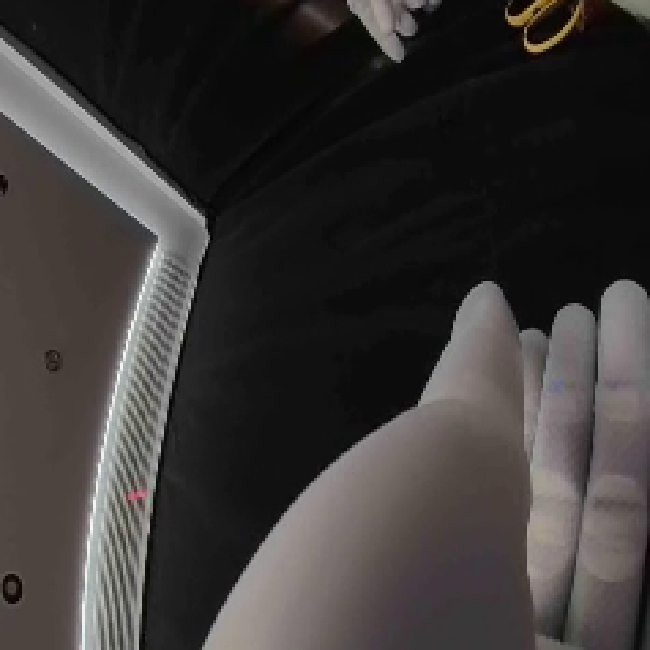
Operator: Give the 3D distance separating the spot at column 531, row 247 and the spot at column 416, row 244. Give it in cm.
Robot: 27.4 cm.
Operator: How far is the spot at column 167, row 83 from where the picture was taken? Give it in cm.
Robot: 139.7 cm.
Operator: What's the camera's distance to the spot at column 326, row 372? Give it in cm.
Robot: 89.5 cm.
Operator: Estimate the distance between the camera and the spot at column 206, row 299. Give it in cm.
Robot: 156.7 cm.
